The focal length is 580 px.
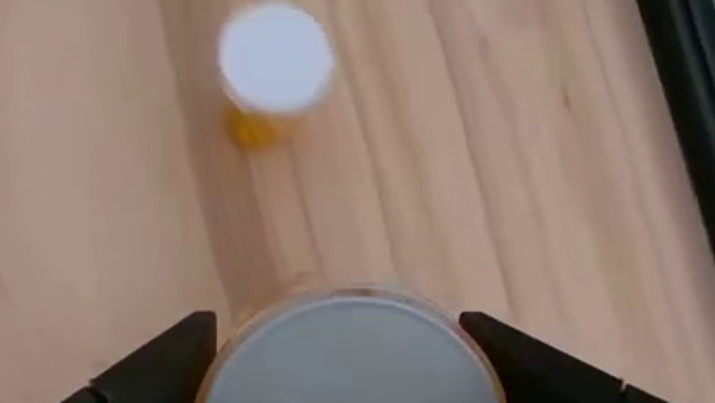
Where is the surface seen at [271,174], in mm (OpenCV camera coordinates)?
(-44, -13, 291)

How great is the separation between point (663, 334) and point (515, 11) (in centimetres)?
20.2

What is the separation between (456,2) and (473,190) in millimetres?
107

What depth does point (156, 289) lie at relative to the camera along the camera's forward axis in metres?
0.264

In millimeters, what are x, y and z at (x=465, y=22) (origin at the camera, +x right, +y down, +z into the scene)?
(59, -100, 340)

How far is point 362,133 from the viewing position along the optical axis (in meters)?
0.310

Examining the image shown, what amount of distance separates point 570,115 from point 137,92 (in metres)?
0.241

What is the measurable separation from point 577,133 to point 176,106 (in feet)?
0.741

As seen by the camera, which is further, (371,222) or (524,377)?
(371,222)

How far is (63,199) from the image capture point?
10.17 inches

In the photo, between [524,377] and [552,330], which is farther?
[552,330]

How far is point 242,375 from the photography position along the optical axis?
0.076 metres

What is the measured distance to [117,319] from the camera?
256 millimetres

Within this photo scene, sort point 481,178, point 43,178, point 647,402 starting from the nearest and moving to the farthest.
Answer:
point 647,402, point 43,178, point 481,178

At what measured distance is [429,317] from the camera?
0.264 ft

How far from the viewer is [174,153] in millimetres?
278

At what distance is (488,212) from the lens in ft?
1.065

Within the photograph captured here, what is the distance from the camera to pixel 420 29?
1.085ft

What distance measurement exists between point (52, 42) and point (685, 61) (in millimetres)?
348

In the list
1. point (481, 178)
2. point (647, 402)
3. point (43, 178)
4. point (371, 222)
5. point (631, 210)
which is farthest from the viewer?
point (631, 210)

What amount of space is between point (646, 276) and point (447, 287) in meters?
0.123

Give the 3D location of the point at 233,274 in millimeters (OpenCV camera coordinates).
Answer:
(-60, 36, 276)

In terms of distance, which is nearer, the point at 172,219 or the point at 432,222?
the point at 172,219
